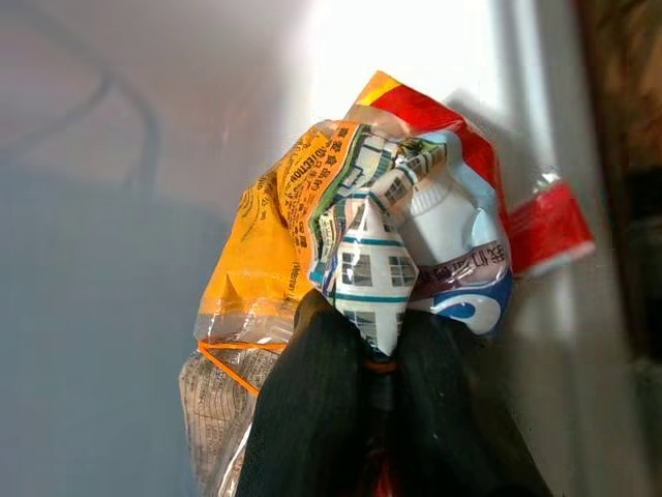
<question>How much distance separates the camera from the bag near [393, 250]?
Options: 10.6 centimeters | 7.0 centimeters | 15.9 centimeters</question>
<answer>7.0 centimeters</answer>
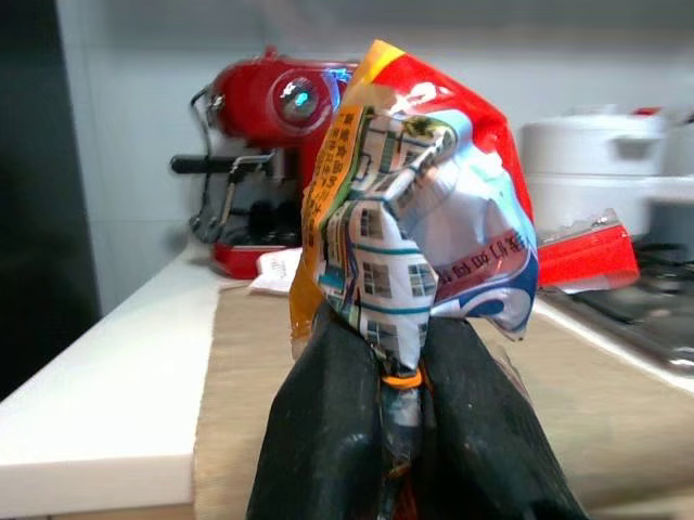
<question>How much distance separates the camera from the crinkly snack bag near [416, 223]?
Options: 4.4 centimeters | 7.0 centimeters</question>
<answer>7.0 centimeters</answer>
